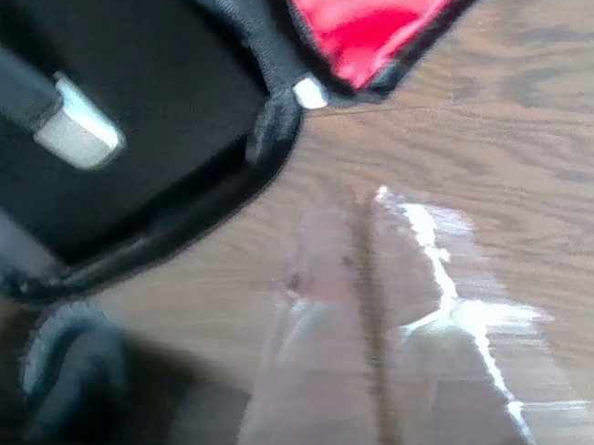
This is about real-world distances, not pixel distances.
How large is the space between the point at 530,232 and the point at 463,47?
0.151m

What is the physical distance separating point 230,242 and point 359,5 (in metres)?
0.294

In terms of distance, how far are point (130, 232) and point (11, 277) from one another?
0.085 m

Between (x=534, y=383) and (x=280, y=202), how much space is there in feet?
0.948

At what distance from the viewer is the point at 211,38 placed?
0.743 feet

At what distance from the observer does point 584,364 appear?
1.628ft

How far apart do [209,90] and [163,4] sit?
0.037 m

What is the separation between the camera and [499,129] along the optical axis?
0.384m

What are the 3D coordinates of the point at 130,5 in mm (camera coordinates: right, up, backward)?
(-63, 82, -225)

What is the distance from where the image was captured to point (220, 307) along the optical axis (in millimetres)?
546

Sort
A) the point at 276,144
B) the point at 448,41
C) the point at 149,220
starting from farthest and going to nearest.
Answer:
1. the point at 448,41
2. the point at 149,220
3. the point at 276,144

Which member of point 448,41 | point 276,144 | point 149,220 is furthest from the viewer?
point 448,41

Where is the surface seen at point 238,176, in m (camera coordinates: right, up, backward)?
(-0.025, 0.019, -0.253)

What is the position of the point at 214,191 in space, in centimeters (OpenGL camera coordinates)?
(-3.7, 1.3, -26.1)

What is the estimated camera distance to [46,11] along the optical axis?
0.233 meters

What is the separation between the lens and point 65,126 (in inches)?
10.14

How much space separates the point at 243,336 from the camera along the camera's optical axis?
56.4 centimetres

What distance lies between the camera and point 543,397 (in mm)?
532

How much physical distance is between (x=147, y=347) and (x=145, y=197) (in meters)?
0.362

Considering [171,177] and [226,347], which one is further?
[226,347]

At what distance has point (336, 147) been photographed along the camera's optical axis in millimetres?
417

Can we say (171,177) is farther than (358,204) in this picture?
No
